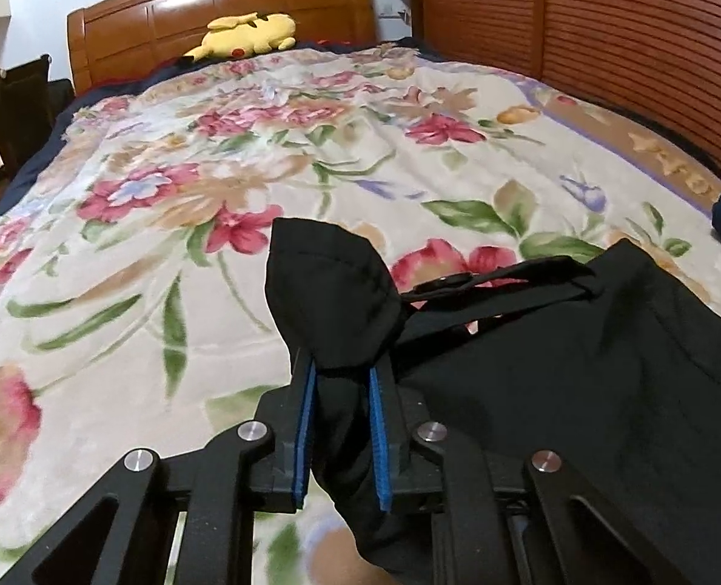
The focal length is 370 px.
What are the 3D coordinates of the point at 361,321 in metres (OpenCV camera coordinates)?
(0.000, 0.010, 0.122)

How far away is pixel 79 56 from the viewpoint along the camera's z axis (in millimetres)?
1034

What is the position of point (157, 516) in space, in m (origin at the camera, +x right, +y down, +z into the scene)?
(-0.040, 0.046, 0.057)

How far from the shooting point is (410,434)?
0.265 ft

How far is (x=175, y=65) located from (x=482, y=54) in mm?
1129

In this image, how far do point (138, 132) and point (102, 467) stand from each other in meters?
0.855

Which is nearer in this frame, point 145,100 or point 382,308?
point 382,308

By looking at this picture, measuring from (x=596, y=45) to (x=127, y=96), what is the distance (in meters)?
1.520

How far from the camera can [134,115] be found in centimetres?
89.5

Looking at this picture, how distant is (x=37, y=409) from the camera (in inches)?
8.34

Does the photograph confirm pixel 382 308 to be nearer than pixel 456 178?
Yes

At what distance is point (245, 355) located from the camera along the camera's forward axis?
0.269m

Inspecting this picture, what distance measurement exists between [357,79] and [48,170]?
868 millimetres

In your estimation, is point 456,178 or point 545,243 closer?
point 545,243

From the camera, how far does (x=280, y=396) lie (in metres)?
0.092

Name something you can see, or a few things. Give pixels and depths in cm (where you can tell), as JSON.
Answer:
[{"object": "cream blanket", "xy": [110, 287], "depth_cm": 32.4}, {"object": "black garment", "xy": [565, 378]}]

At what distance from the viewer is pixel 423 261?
34.1 cm

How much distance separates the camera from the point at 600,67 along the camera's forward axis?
64.2cm
